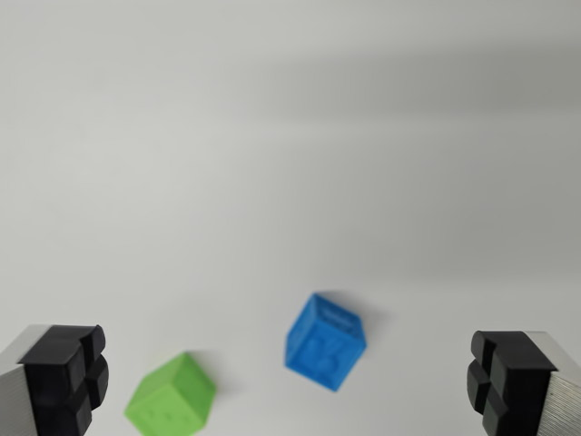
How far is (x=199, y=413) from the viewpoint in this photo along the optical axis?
1.368 feet

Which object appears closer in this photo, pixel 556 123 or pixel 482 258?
pixel 556 123

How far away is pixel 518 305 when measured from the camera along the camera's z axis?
0.444 metres

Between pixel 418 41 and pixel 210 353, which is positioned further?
pixel 210 353

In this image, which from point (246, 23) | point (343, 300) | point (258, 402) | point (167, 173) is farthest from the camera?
point (258, 402)

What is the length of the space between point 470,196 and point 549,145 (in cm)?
7.9

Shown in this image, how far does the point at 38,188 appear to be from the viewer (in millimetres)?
419

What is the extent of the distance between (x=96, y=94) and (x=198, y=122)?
0.292 ft

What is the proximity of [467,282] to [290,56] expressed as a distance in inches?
10.32

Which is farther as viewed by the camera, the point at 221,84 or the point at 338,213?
the point at 338,213

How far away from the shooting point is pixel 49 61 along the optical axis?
392 millimetres

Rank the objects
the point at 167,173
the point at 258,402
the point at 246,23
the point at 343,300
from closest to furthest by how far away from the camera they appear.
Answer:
the point at 246,23 → the point at 167,173 → the point at 343,300 → the point at 258,402

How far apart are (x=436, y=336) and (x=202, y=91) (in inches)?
12.50

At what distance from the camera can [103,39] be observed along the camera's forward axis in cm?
38.7

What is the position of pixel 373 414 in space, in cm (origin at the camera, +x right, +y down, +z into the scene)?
(7.8, 20.0, 47.5)

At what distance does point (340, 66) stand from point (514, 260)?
239mm

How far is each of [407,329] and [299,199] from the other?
0.167 m

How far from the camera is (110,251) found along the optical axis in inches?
17.07

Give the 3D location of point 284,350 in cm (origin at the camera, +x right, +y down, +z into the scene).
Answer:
(-1.3, 13.0, 45.7)

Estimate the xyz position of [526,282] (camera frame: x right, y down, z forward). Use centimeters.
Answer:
(21.6, 6.0, 43.8)

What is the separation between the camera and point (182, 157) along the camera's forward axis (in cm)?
41.1

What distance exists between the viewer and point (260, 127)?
1.325 ft

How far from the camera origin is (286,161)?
41.1cm
